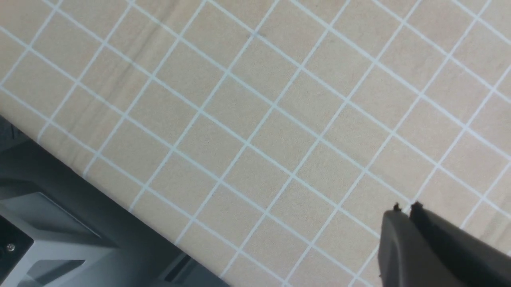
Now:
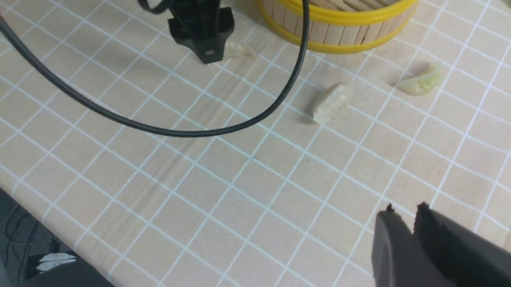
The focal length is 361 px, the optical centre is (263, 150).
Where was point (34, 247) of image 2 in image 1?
hidden
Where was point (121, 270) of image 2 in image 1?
[98, 169]
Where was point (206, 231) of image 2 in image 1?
[197, 129]
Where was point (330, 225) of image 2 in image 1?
[350, 128]
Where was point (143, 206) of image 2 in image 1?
[116, 94]
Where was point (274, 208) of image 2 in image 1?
[282, 105]
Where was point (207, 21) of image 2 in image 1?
out of view
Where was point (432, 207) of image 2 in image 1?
[481, 111]
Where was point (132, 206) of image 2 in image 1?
[102, 92]
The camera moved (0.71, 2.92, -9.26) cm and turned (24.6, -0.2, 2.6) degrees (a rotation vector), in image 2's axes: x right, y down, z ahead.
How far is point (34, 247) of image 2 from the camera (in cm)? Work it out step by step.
In image 1: hidden, so can't triangulate
Depth ≈ 121.4 cm
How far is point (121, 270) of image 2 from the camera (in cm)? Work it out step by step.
In image 1: (98, 169)
Lens distortion: small
Corrected for the turn = (98, 169) rotated by (-24.6, 0.2, -2.6) degrees = (83, 348)
Shift in y = 348 - 270 = 78 px
Pixels from centre = 348 - 150 = 198 px
Depth = (focal length * move down - pixels from centre * move ahead) / shift = (361 * 2.92 - 198 * (-9.26)) / 78 = (1054.12 - (-1833.48)) / 78 = 2887.6 / 78 = 37.0 cm
